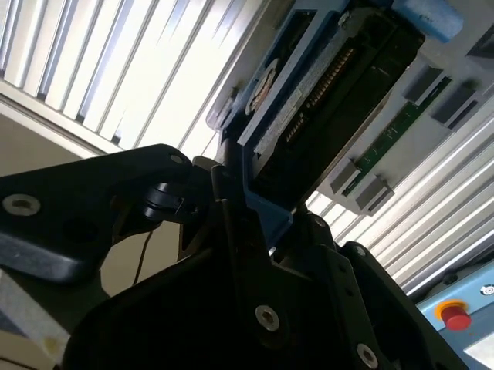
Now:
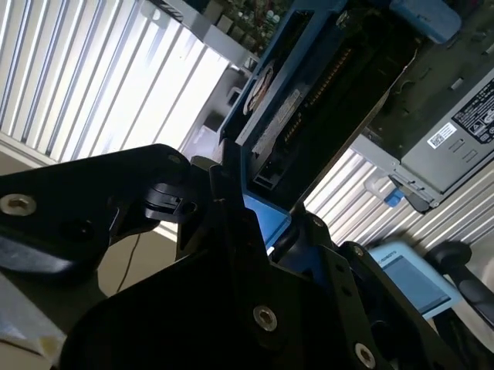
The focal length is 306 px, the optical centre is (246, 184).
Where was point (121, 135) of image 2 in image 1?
[131, 36]
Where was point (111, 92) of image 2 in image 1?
out of view
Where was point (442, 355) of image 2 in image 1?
on the gripper
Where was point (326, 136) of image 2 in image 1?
moved
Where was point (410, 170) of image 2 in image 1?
out of view
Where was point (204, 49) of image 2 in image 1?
out of view
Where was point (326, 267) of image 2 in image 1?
on the gripper
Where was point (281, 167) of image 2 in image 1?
moved
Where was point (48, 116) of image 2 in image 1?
out of view
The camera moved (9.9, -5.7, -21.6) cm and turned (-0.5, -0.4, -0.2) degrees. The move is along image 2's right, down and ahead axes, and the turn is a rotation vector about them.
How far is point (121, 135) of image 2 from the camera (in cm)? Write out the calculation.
Same point in image 1: (131, 36)
Lens distortion: small
Without the rotation = (131, 36) rotated by (0.5, 0.4, 0.2) degrees = (133, 33)
Disparity in y = 33 - 135 = -102 px
Pixels from centre = 33 - 184 = -151 px
Depth = (focal length · move down - pixels from centre · move ahead) / disparity = (306 · (-5.7) - (-151) · (-21.6)) / (-102) = (-1744.2 - 3261.6) / (-102) = -5005.8 / (-102) = 49.1 cm
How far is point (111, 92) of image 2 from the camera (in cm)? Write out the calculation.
Same point in image 1: out of view, so can't triangulate
Depth by eye ≈ 45.4 cm
